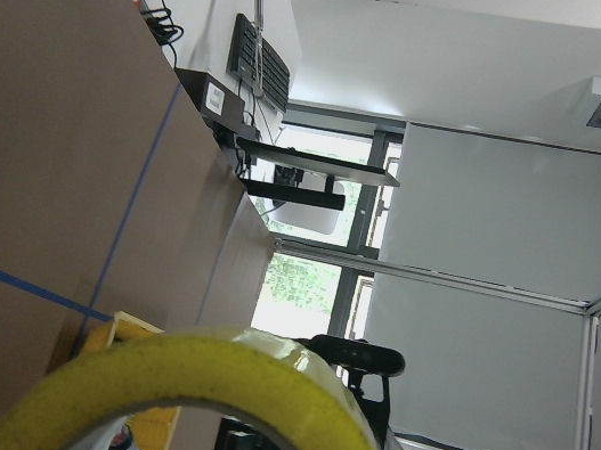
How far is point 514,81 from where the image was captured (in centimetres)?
258.2

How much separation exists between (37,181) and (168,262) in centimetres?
37.8

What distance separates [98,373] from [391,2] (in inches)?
96.44

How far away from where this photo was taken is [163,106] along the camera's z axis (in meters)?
0.87

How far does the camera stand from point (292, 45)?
1.75m

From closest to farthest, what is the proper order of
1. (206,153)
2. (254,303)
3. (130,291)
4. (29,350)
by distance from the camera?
(29,350) → (130,291) → (206,153) → (254,303)

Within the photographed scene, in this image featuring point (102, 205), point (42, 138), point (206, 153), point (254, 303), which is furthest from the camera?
point (254, 303)

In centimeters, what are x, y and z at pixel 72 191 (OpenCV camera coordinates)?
(-29.3, -4.2, 69.4)

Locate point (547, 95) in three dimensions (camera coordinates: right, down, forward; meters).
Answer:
(1.235, -0.650, 2.603)

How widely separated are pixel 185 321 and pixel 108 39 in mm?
601

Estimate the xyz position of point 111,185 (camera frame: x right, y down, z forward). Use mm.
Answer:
(-270, -57, 769)

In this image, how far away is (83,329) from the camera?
2.537ft

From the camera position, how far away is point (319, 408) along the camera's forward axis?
5.55 inches

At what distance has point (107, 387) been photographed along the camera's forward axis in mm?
138

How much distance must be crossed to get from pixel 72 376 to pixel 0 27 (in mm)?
523

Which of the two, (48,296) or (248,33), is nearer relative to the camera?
(48,296)

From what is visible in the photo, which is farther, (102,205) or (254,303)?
(254,303)

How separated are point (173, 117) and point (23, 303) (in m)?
0.39

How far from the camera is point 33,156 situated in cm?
61.8

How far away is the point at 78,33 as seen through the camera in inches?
25.45

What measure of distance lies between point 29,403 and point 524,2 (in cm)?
250.1

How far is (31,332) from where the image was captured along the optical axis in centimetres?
67.2

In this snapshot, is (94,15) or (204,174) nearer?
(94,15)
